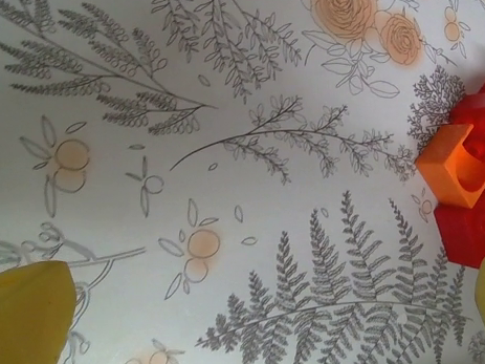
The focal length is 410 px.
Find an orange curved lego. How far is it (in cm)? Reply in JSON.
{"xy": [454, 173], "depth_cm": 20.2}
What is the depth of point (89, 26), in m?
0.141
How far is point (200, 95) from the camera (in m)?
0.160
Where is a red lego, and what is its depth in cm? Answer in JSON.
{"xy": [477, 232], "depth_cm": 20.6}
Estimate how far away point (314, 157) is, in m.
0.184
